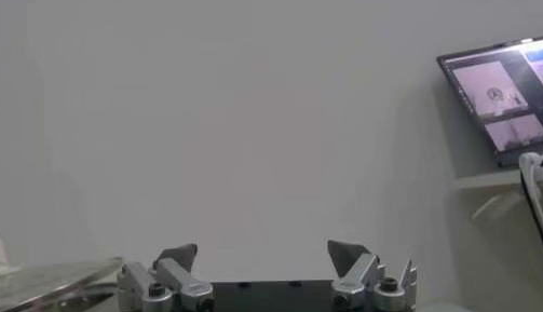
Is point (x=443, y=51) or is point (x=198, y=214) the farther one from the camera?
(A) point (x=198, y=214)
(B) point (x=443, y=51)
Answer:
B
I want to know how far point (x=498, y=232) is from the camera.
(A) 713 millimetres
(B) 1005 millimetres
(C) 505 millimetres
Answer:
A
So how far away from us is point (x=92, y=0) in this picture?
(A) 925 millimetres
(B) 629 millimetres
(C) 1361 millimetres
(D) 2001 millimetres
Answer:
B
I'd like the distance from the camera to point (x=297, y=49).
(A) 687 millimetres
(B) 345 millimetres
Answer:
A
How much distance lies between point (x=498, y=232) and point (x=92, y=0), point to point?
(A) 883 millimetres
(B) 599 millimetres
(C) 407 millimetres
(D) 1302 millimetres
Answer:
A
